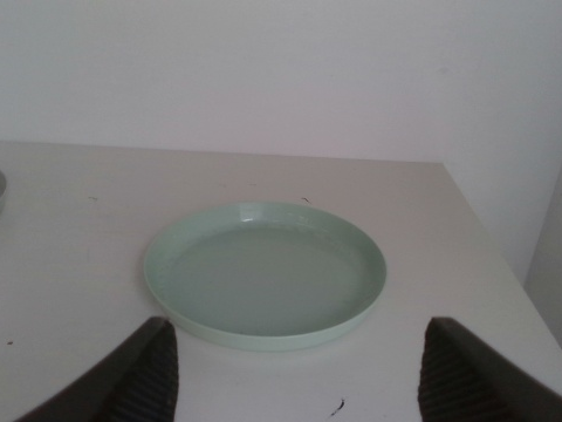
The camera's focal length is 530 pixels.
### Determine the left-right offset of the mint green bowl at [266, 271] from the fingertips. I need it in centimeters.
left: 1.5 centimeters

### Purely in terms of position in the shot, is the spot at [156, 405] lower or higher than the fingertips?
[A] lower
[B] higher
A

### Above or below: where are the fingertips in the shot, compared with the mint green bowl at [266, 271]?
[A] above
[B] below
B

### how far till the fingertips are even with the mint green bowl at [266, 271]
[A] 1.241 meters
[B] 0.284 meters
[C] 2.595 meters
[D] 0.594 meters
B

